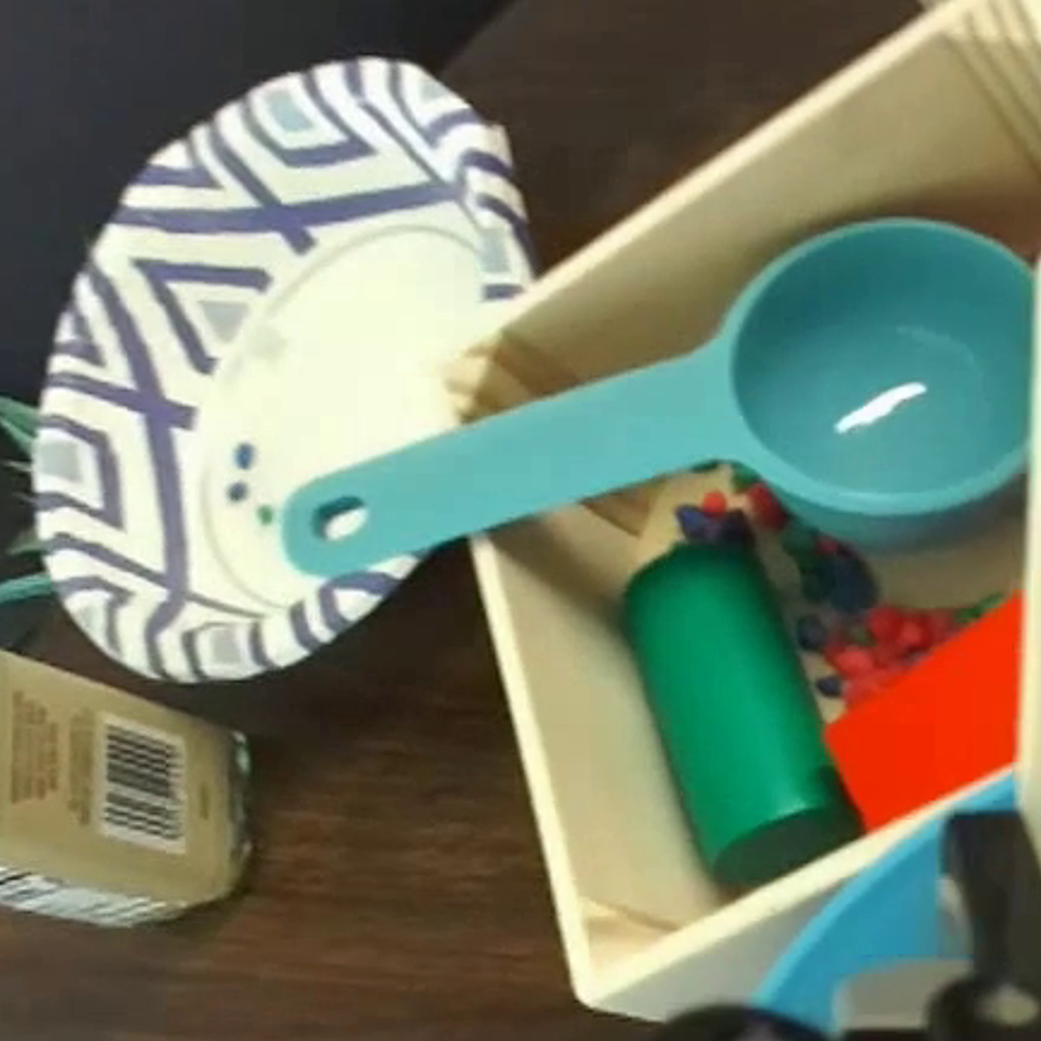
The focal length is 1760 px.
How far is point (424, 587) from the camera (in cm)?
40.7
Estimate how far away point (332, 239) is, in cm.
43.9
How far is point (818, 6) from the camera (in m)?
0.387
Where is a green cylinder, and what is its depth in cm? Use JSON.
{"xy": [770, 811], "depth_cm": 30.8}
